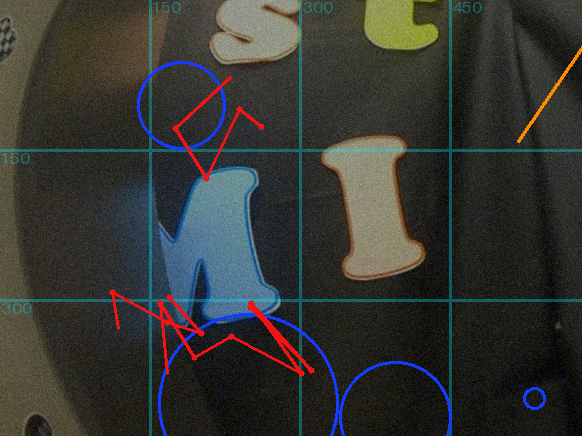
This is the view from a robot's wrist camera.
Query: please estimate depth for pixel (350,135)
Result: 83.1 centimetres
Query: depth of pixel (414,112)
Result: 83.9 centimetres
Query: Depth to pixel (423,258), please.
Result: 80.3 centimetres
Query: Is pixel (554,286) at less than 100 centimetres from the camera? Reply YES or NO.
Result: YES
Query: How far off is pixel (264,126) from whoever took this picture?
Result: 82.2 centimetres
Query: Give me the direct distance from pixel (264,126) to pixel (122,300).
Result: 51.7 centimetres
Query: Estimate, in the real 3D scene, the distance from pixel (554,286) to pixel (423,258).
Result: 26.3 centimetres
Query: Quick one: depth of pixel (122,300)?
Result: 40.0 centimetres
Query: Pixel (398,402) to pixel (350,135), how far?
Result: 61.3 centimetres
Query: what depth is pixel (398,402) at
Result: 76.8 centimetres
